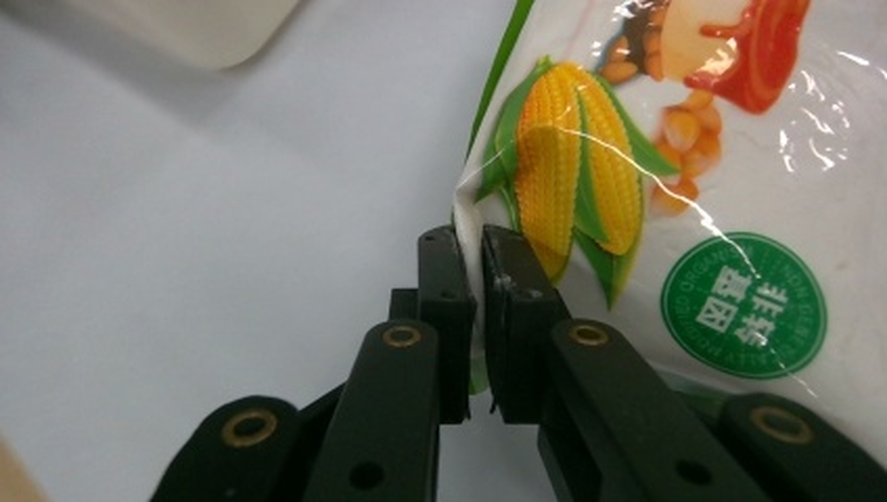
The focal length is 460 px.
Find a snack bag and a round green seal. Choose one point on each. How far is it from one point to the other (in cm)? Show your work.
Snack bag: at (722, 157), depth ≈ 8.8 cm
Round green seal: at (745, 306), depth ≈ 8.5 cm
Difference in the image plane ≈ 2.9 cm
Depth difference = 8.8 - 8.5 = 0.3 cm
Straight-line distance = √(difference in the image plane² + depth difference²) = √(2.9² + 0.3²) = 2.9 cm
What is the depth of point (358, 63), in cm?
17.3
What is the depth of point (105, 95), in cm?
19.9
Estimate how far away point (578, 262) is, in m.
0.093
